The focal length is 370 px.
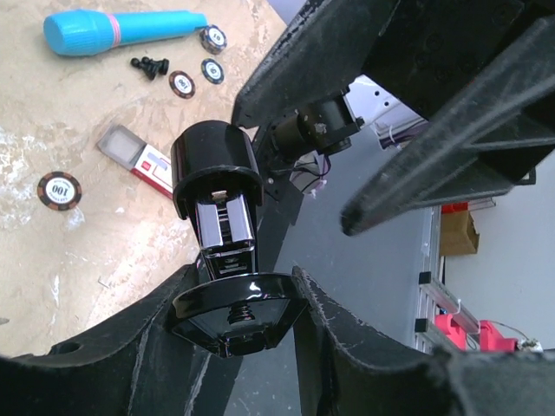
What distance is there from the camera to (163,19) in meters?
0.469

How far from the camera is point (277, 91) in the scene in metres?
0.118

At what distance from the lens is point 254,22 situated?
0.663 m

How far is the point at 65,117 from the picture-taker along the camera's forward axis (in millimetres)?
383

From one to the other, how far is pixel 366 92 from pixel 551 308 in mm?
2506

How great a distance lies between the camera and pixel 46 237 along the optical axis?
1.126ft

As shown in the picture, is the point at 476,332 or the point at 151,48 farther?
the point at 476,332

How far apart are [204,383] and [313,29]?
403mm

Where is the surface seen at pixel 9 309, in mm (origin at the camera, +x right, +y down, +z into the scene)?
(-231, 88, 309)

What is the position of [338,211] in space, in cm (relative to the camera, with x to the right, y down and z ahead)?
(11.1, 0.6, 68.6)

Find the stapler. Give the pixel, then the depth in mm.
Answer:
[217,165], 105 mm

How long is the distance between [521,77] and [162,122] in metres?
0.437

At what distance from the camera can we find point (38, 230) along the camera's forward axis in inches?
13.38

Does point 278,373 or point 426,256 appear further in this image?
point 426,256

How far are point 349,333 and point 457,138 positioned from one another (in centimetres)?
5.4

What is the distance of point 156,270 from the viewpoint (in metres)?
0.415

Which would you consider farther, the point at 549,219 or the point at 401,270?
the point at 549,219

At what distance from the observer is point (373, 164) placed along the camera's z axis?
82.5cm
